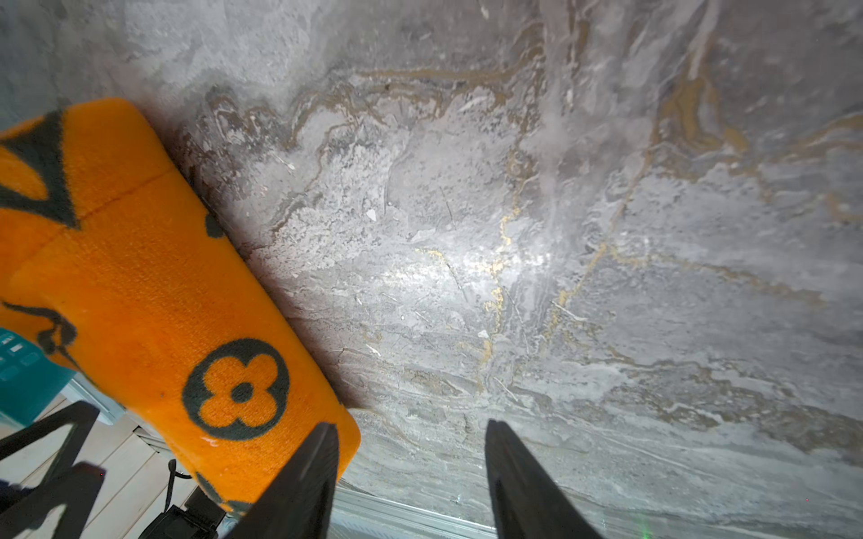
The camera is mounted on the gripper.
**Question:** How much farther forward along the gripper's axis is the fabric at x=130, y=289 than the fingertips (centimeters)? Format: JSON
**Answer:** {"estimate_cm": 6.5}

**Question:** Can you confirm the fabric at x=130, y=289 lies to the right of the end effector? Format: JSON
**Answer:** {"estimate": false}

